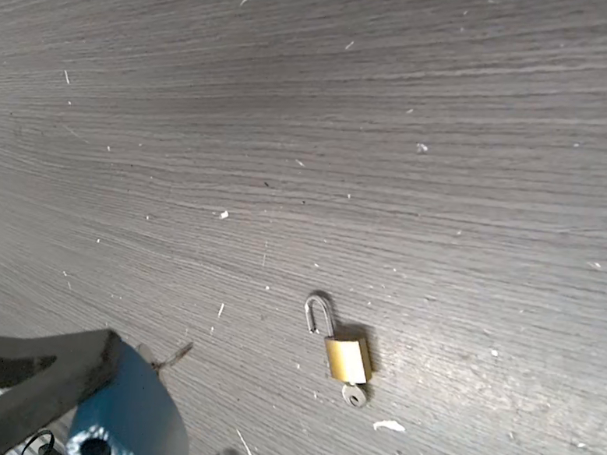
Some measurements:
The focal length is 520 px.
Operator: The point at 270,183 is how far from the camera?
Robot: Approx. 28.3 centimetres
Operator: Which object, the point at 19,56 or the point at 425,142, has more distance to the camera?
Robot: The point at 19,56
Operator: whats closer to the camera the point at 566,167 or the point at 333,160
Robot: The point at 566,167
Operator: is the camera less than 10 centimetres away from the point at 313,371
Robot: No
